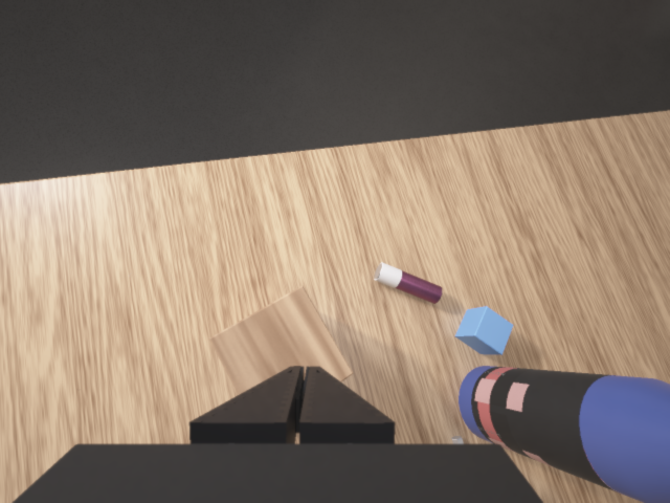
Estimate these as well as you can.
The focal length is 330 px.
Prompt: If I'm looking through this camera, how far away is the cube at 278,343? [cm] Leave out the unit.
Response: 17.2

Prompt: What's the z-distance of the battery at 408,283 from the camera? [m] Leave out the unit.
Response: 0.244

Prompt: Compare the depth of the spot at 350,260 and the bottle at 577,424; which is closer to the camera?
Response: bottle at 577,424

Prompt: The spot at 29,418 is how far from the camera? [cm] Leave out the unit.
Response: 18.3

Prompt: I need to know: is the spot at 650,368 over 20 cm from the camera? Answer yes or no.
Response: yes

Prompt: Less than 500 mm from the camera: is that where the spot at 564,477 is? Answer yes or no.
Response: yes

